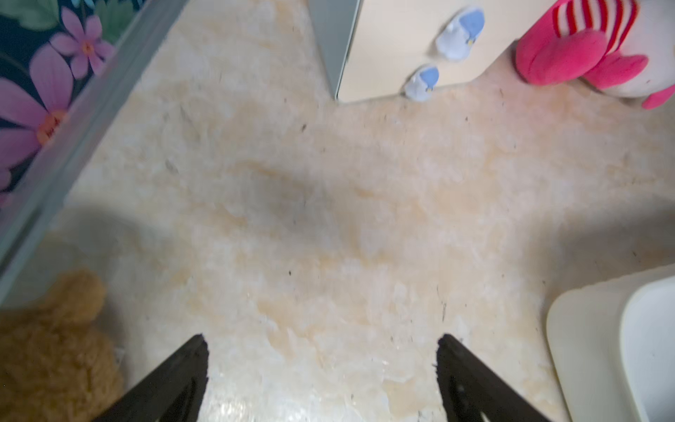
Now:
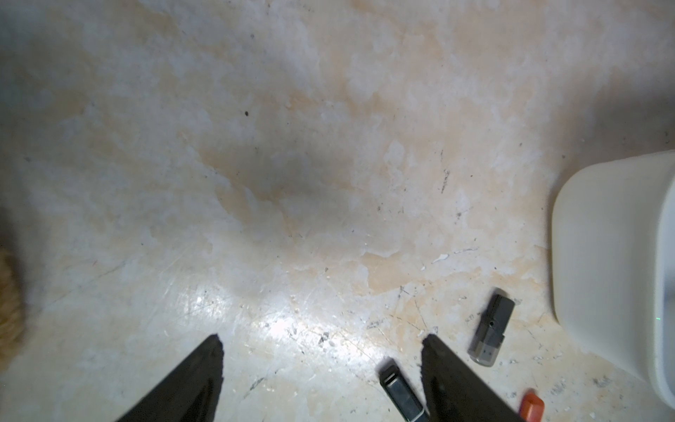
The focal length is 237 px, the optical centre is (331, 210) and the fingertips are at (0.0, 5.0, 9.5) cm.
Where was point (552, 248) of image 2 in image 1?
[555, 366]
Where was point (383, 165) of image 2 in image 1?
[391, 302]
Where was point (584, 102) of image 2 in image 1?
[549, 237]
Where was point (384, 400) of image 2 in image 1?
out of view
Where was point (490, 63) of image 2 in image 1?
[464, 218]
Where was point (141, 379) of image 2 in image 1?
out of view
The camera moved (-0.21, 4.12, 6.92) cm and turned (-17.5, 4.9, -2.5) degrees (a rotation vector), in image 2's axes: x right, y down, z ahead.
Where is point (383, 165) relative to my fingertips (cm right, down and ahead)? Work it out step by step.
In image 1: (391, 302)
Lens distortion: small, but non-square pixels can throw off triangulation
Depth by eye: about 16.5 cm
Right of the camera = (x - centre x) * depth / focal length = (383 - 331) * 16.5 / 237 = 3.6 cm
Down from the camera = (y - centre y) * depth / focal length = (165 - 210) * 16.5 / 237 = -3.1 cm
Offset = (right, down, depth) - fingertips = (3.6, -3.1, 16.5) - (0.0, 5.0, 9.5) = (3.6, -8.1, 7.0) cm
Between the fingers? no
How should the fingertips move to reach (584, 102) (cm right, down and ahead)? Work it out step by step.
In image 1: (549, 237)
Lens distortion: small, but non-square pixels can throw off triangulation
Depth by eye: about 19.6 cm
Right of the camera: about 21.1 cm
Down from the camera: about -8.4 cm
Offset = (right, down, depth) - fingertips = (21.1, -8.4, 19.6) - (0.0, 5.0, 9.5) = (21.1, -13.4, 10.1) cm
Between the fingers? no
